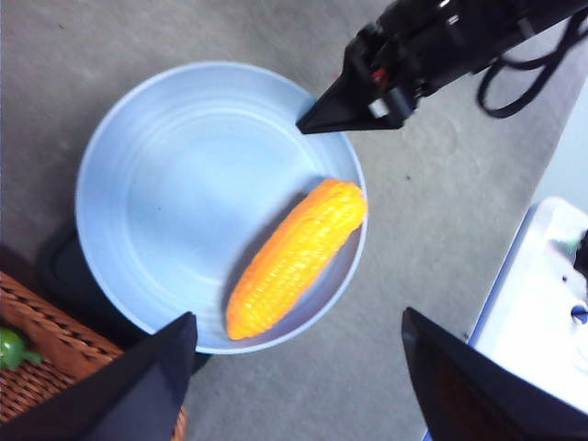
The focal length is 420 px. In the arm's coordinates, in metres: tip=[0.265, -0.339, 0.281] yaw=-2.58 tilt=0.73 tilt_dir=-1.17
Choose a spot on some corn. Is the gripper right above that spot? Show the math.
Corn: pixel (307, 239)
Spot straight below the gripper: (262, 358)
Error right in the image ≈ 0.030 m
Error up in the image ≈ 0.087 m
Image right, in the arm's axes = (cos(yaw), sin(yaw)) = (cos(-2.58), sin(-2.58)) = (-0.846, -0.533)
Image up, in the arm's axes = (-sin(yaw), cos(yaw)) = (0.533, -0.846)
Move = error right × image right + error up × image up = 0.030 × (-0.846, -0.533) + 0.087 × (0.533, -0.846) = (0.021, -0.090) m
Target = tip + move = (0.265, -0.339) + (0.021, -0.090) = (0.286, -0.429) m
Distance to move = √(0.021² + (-0.090)²) = 0.092 m
Lined up (within 0.02 m)? 0.092 ≥ 0.02, so no
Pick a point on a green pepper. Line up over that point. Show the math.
Green pepper: pixel (13, 349)
Spot straight below the gripper: (262, 358)
Error right in the image ≈ -0.177 m
Error up in the image ≈ 0.005 m
Image right, in the arm's axes = (cos(yaw), sin(yaw)) = (cos(-2.58), sin(-2.58)) = (-0.846, -0.533)
Image up, in the arm's axes = (-sin(yaw), cos(yaw)) = (0.533, -0.846)
Move = error right × image right + error up × image up = -0.177 × (-0.846, -0.533) + 0.005 × (0.533, -0.846) = (0.152, 0.090) m
Target = tip + move = (0.265, -0.339) + (0.152, 0.090) = (0.417, -0.249) m
Distance to move = √(0.152² + 0.090²) = 0.177 m
Already lined up (within 0.02 m)? 0.177 ≥ 0.02, so no
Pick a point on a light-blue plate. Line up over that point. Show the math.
Light-blue plate: pixel (198, 161)
Spot straight below the gripper: (262, 358)
Error right in the image ≈ -0.061 m
Error up in the image ≈ 0.162 m
Image right, in the arm's axes = (cos(yaw), sin(yaw)) = (cos(-2.58), sin(-2.58)) = (-0.846, -0.533)
Image up, in the arm's axes = (-sin(yaw), cos(yaw)) = (0.533, -0.846)
Move = error right × image right + error up × image up = -0.061 × (-0.846, -0.533) + 0.162 × (0.533, -0.846) = (0.138, -0.105) m
Target = tip + move = (0.265, -0.339) + (0.138, -0.105) = (0.403, -0.444) m
Distance to move = √(0.138² + (-0.105)²) = 0.173 m
Already lined up (within 0.02 m)? 0.173 ≥ 0.02, so no
